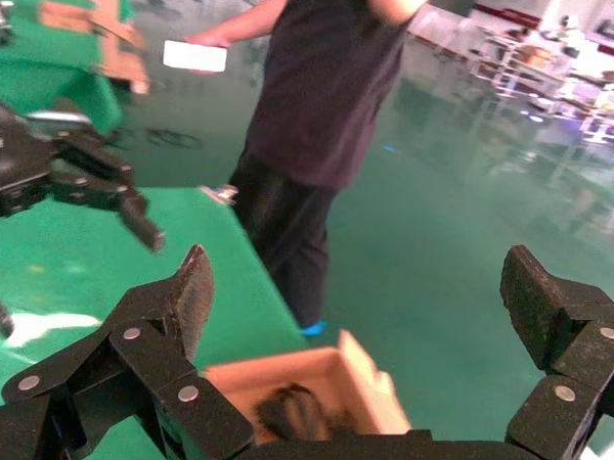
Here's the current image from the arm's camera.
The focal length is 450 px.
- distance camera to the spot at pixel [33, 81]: 1573 millimetres
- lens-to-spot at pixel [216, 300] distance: 713 millimetres
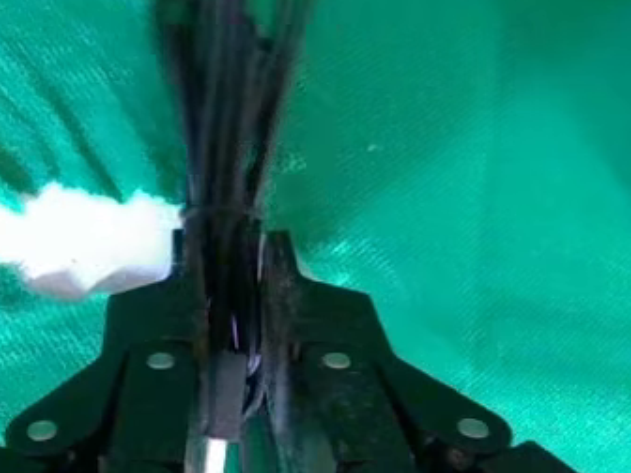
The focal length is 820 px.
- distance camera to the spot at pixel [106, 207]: 168 millimetres
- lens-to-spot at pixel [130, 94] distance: 171 millimetres
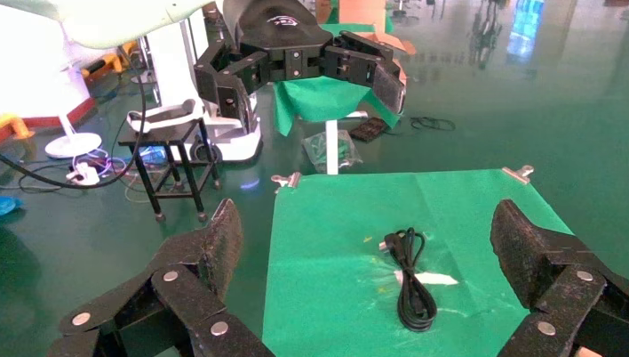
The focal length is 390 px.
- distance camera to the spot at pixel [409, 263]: 668 millimetres
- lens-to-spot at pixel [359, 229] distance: 774 millimetres
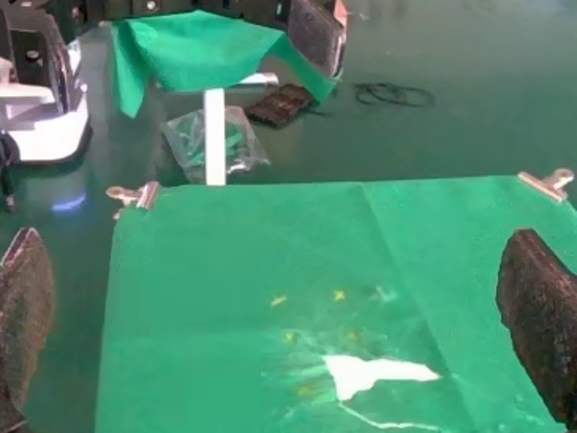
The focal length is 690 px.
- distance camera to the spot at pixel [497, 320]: 752 millimetres
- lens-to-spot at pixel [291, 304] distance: 755 millimetres
